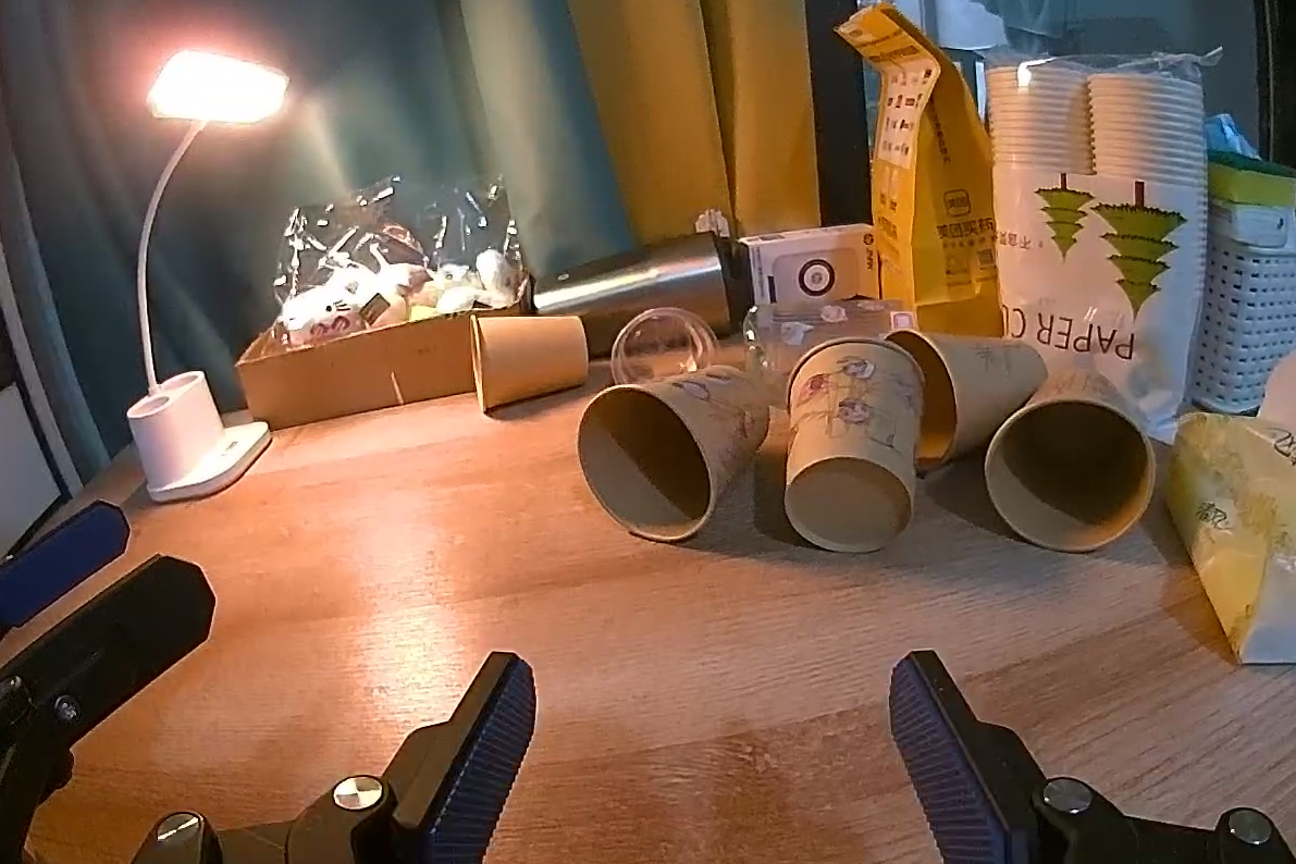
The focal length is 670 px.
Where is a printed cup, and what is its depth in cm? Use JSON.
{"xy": [853, 453], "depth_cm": 26.3}
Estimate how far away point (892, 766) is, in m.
0.194
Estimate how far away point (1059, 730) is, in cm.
19.3
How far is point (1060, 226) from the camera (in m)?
0.336
